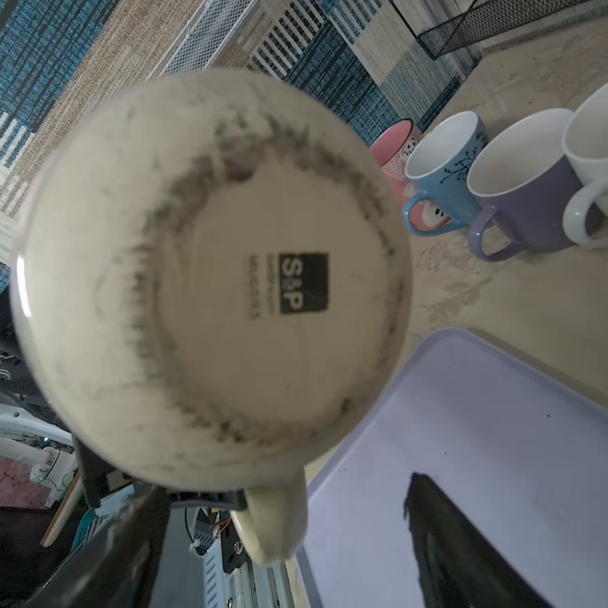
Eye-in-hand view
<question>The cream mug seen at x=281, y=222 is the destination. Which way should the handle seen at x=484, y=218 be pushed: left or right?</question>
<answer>left</answer>
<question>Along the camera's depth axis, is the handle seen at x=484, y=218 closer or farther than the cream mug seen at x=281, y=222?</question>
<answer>farther</answer>
